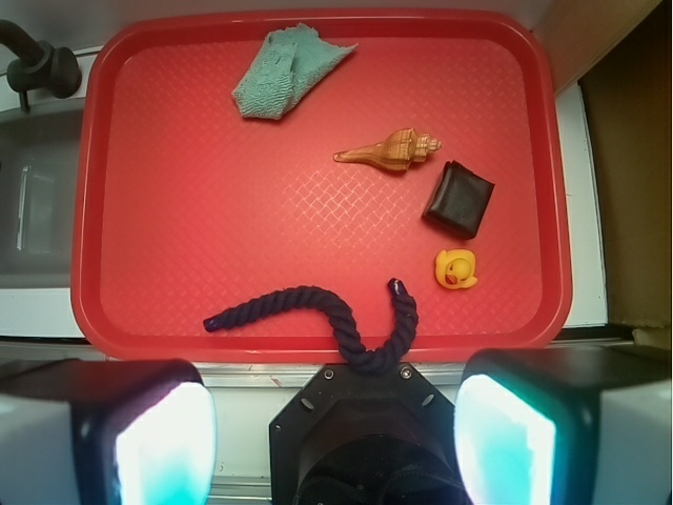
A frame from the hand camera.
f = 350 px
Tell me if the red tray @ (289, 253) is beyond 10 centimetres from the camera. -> yes
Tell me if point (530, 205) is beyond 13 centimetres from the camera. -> yes
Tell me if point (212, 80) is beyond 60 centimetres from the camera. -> no
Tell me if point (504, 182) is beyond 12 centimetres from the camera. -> yes
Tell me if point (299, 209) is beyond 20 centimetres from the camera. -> yes
